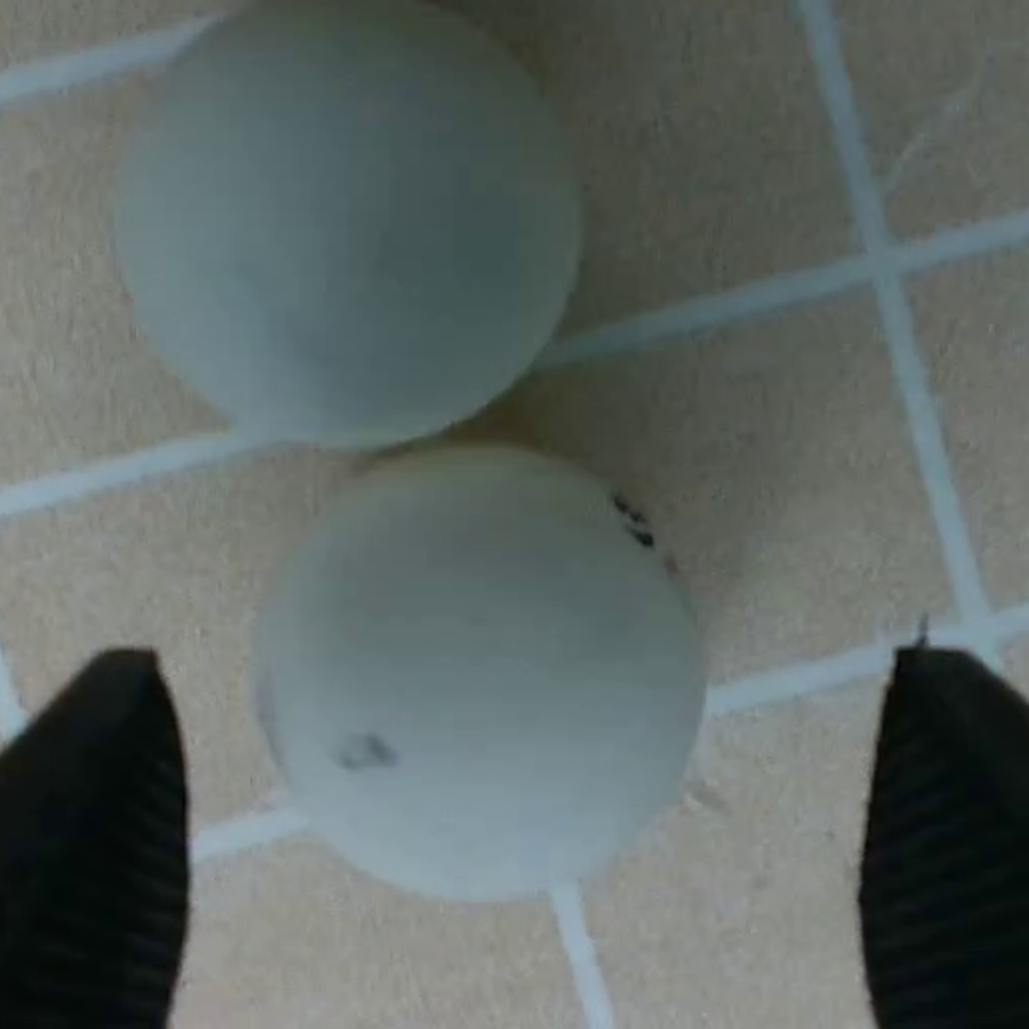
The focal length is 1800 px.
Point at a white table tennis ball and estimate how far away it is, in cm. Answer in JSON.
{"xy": [349, 215], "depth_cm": 13.9}
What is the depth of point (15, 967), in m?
0.080
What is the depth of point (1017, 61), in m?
0.177
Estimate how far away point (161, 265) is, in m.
0.142
